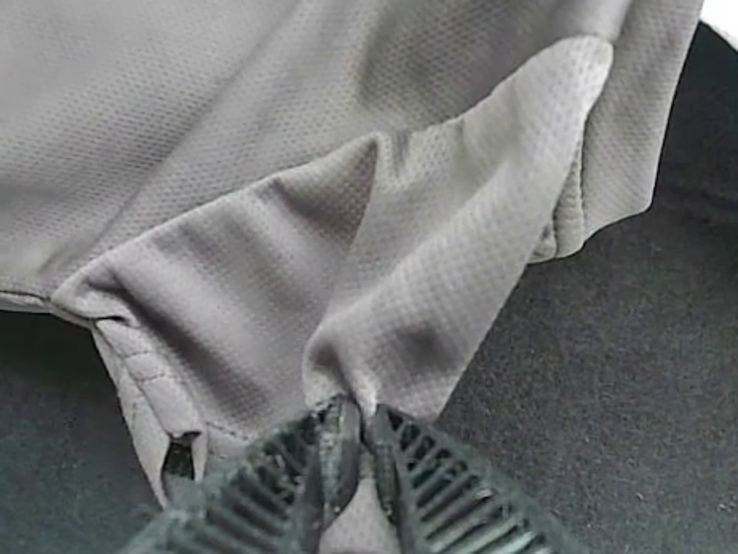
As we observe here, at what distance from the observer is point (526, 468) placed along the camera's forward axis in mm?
214

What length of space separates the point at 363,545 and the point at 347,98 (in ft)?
0.320

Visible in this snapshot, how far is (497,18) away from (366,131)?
0.122 feet

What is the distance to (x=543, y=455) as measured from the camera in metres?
0.215

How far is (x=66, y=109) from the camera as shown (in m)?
0.175

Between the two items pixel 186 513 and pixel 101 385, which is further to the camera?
pixel 101 385

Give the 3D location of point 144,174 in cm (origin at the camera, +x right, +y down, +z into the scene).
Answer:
(-5.3, -2.4, 17.6)

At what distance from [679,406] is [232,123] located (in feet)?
0.506

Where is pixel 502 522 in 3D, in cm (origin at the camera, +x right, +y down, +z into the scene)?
(1.8, 3.3, 9.6)

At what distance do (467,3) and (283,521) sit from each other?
0.111 meters

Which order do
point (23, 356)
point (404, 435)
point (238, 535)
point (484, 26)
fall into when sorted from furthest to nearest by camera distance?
point (23, 356)
point (484, 26)
point (404, 435)
point (238, 535)

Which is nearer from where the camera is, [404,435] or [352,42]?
[404,435]

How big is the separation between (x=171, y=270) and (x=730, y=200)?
0.548ft

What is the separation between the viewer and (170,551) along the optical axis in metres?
0.091

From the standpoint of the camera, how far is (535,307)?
0.217 meters

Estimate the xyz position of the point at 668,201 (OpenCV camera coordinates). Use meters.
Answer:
(0.091, -0.023, 0.221)

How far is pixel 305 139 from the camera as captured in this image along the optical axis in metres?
0.169

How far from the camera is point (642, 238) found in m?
0.220

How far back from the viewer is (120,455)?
0.683ft

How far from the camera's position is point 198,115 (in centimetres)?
17.4

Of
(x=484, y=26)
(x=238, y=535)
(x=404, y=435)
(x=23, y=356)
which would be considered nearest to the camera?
(x=238, y=535)

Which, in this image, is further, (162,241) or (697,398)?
(697,398)

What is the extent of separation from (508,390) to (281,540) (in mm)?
131
